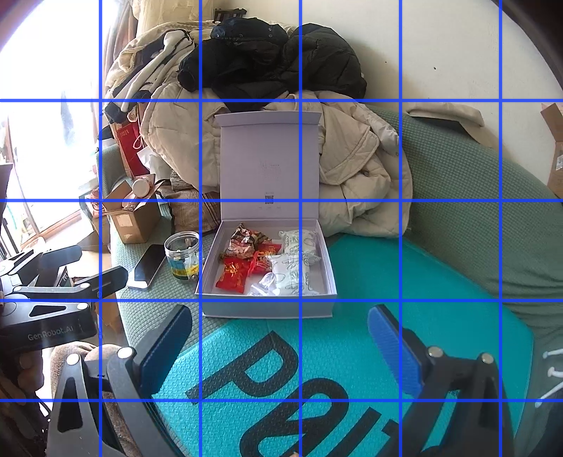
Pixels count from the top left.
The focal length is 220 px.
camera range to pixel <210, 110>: 466 mm.
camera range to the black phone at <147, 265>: 433 mm.
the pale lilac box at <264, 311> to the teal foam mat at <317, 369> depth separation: 60 mm.
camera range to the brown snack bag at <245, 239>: 441 mm.
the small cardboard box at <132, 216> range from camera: 450 mm.
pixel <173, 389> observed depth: 235 mm.
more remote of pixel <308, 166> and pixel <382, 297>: Pixel <308, 166>.
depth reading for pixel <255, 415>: 220 mm.
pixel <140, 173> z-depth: 854 mm.
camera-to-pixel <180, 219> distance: 532 mm.
